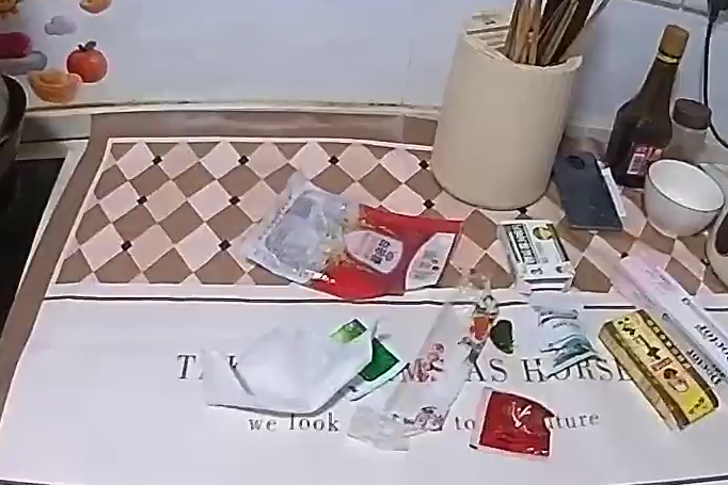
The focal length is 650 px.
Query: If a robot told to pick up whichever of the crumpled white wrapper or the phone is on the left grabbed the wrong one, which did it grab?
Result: the phone
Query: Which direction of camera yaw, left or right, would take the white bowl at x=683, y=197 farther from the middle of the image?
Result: left
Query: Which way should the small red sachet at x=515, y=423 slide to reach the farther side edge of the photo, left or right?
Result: left
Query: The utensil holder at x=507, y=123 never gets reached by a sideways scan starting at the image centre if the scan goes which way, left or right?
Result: left
